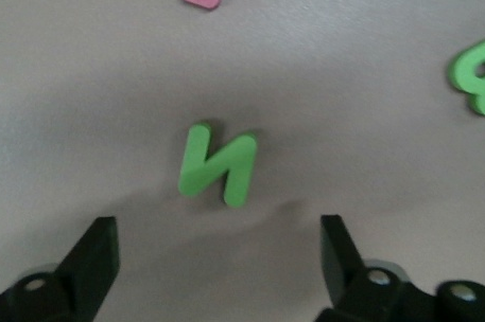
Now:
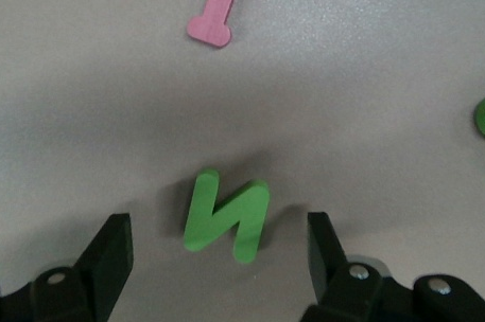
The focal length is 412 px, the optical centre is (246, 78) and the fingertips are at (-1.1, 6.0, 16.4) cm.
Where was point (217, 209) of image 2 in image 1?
[209, 157]
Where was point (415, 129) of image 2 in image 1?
[392, 84]
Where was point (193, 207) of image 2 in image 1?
[187, 154]
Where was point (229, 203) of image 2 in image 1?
[220, 152]
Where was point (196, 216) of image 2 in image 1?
[190, 163]
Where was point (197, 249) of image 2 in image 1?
[192, 195]
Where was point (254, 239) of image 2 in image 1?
[243, 185]
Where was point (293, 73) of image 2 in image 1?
[278, 35]
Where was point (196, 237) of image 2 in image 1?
[190, 183]
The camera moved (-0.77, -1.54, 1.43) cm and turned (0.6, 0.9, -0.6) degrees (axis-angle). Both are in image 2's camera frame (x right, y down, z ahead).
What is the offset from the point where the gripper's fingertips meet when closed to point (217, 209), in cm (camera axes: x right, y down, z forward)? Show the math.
Same point in image 1: (209, 157)
Lens distortion: small
Corrected for the turn = (209, 157) rotated by (-0.6, -0.9, 0.6) degrees = (202, 161)
Disparity in y = 161 - 209 = -48 px
Pixels from centre = 161 - 78 = 83 px
Depth = (focal length * move down - pixels from centre * move ahead) / disparity = (412 * (-1.54) - 83 * 1.43) / (-48) = (-634.48 - 118.69) / (-48) = -753.17 / (-48) = 15.7 cm
Right of the camera = (x - centre x) * depth / focal length = (217 - 246) * 15.7 / 412 = -1.1 cm
Down from the camera = (y - centre y) * depth / focal length = (209 - 78) * 15.7 / 412 = 5.0 cm
From the fingertips = (right, down, depth) - fingertips = (-1.1, 5.0, 15.7) - (-1.1, 6.0, 16.4) = (0.0, -1.0, -0.7) cm
Between the fingers? yes
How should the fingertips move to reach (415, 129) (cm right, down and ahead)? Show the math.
Same point in image 1: (392, 84)
Lens distortion: small
Corrected for the turn = (392, 84) rotated by (-0.6, -0.9, 0.6) degrees = (385, 90)
Disparity in y = 90 - 129 = -39 px
Pixels from centre = 90 - 78 = 12 px
Depth = (focal length * move down - pixels from centre * move ahead) / disparity = (412 * (-1.54) - 12 * 1.43) / (-39) = (-634.48 - 17.16) / (-39) = -651.64 / (-39) = 16.7 cm
Right of the camera = (x - centre x) * depth / focal length = (415 - 246) * 16.7 / 412 = 6.9 cm
Down from the camera = (y - centre y) * depth / focal length = (129 - 78) * 16.7 / 412 = 2.1 cm
From the fingertips = (right, down, depth) - fingertips = (6.9, 2.1, 16.7) - (-1.1, 6.0, 16.4) = (8.0, -3.9, 0.3) cm
Between the fingers? no
